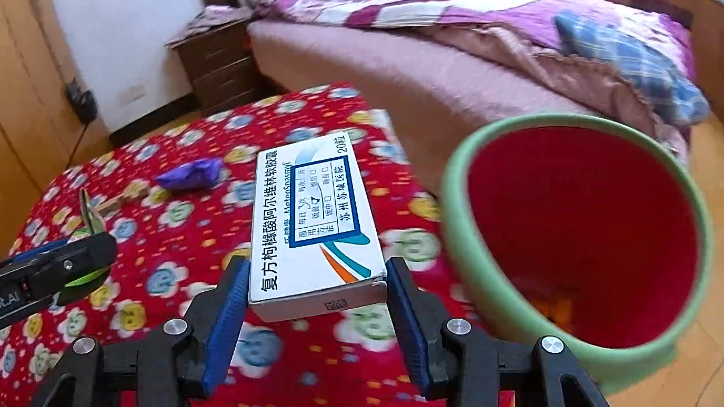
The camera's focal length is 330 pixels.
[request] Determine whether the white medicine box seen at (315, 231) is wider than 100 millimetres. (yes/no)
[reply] No.
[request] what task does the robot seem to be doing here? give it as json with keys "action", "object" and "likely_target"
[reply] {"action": "pick up and drop in", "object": "white medicine box", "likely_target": "green bin with red inside"}
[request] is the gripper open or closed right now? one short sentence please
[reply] it's partly open, with its fingers closed around a box.
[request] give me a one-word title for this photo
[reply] tidying
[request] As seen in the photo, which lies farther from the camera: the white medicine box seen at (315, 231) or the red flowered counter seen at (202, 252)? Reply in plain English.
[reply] The red flowered counter is further.
